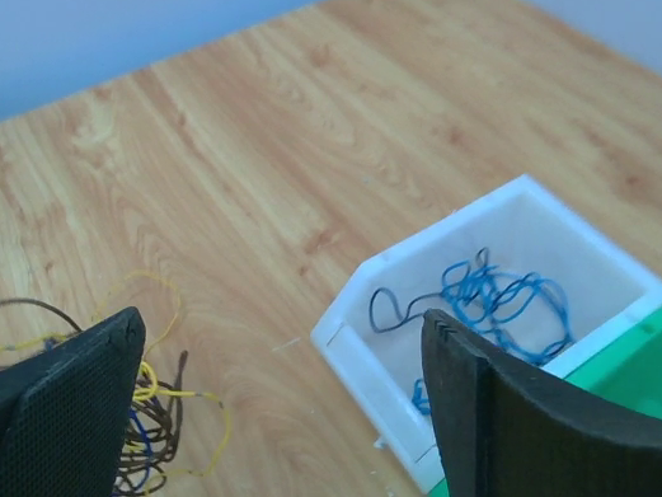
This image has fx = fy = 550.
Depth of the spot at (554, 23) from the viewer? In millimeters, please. roughly 648 mm
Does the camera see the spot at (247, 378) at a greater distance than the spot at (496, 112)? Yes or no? no
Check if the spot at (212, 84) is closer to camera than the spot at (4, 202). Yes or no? no
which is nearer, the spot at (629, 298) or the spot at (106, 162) the spot at (629, 298)
